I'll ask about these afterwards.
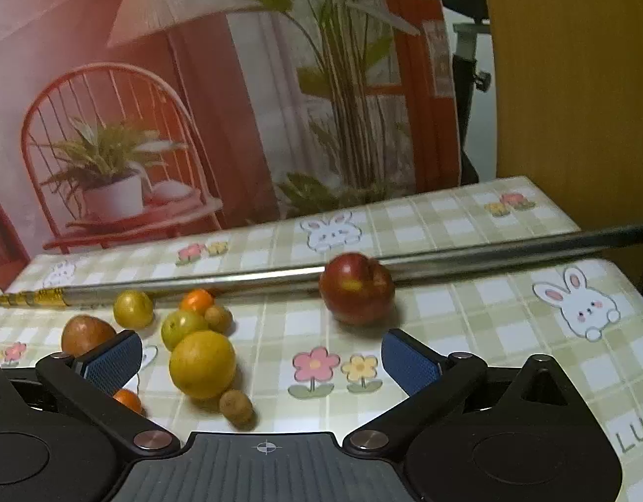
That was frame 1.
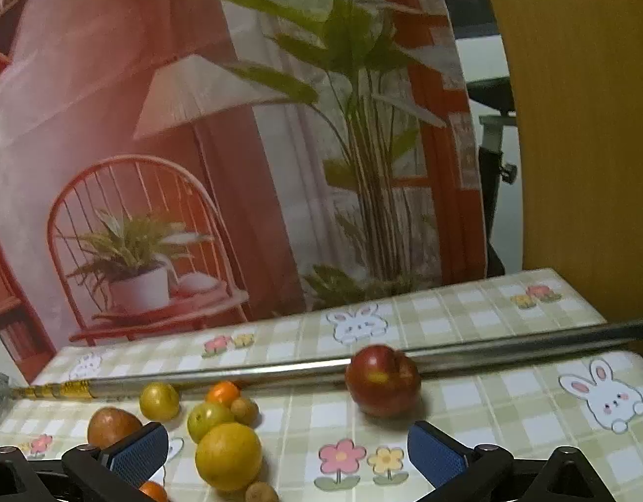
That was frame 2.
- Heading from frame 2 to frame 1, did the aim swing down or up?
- down
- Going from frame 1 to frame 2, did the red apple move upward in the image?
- no
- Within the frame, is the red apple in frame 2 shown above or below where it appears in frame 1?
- below
